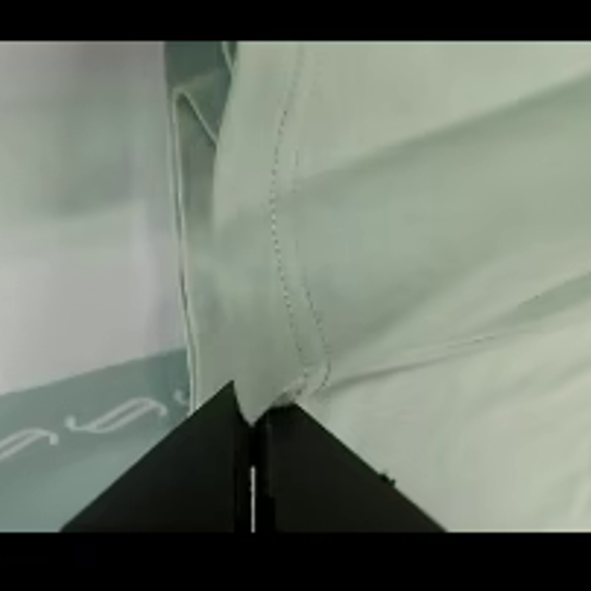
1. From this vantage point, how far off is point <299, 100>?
20.6 centimeters
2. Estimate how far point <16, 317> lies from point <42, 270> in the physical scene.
1.5 centimeters
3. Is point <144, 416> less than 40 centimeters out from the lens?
Yes
